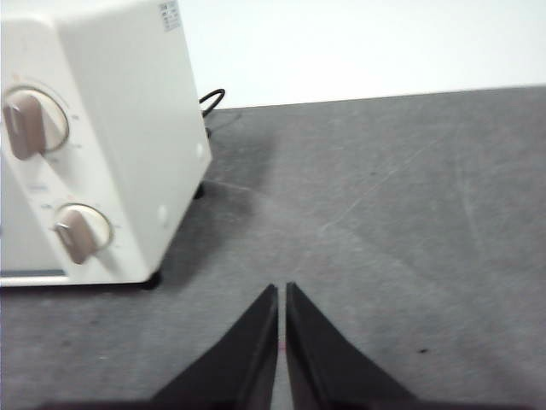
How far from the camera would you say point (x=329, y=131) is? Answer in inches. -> 22.1 in or so.
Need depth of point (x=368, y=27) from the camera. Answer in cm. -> 60.6 cm from the camera.
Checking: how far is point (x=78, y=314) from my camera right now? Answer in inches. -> It's roughly 11.7 in from the lens.
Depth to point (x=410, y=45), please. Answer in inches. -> Approximately 24.2 in.
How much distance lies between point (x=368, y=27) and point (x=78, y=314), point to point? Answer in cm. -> 55.9 cm
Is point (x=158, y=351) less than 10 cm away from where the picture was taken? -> No
